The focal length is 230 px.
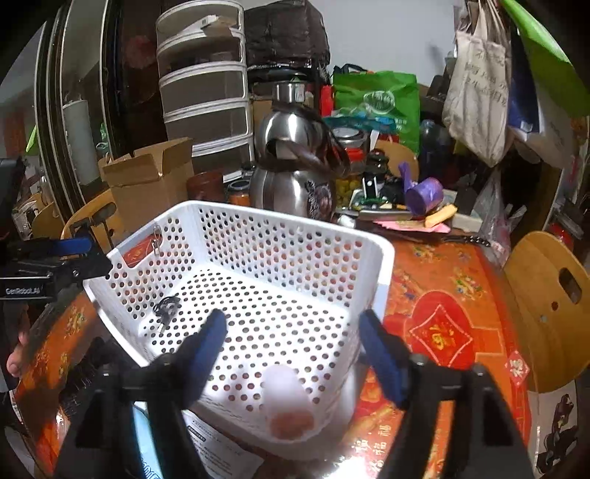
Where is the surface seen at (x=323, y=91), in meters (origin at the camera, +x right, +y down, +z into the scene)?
(0.133, -0.692, 0.782)

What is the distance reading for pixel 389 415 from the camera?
0.576 ft

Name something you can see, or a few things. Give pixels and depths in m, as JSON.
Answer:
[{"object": "rolled pale towel", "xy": [286, 396], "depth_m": 0.198}, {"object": "red-and-orange patterned tabletop", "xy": [453, 295], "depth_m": 0.294}]

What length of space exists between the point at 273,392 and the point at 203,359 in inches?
6.15

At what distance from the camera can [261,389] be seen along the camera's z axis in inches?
8.05

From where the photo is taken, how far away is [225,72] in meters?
0.375

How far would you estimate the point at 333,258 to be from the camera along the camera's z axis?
25.1 centimetres

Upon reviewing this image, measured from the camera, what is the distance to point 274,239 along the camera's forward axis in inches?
11.08

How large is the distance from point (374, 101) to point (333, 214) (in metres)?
0.670

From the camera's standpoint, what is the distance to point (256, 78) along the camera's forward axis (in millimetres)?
687

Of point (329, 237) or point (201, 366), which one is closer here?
point (201, 366)

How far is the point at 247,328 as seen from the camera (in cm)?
26.9

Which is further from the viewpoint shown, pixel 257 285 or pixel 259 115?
pixel 259 115

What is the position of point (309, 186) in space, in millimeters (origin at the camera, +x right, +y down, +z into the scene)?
(26, -102, 338)

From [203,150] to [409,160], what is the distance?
0.717m

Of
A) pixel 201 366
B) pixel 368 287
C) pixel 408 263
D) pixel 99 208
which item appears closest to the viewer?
pixel 201 366

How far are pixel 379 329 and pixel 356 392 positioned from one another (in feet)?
0.134

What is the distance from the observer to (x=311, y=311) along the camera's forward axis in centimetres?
28.5
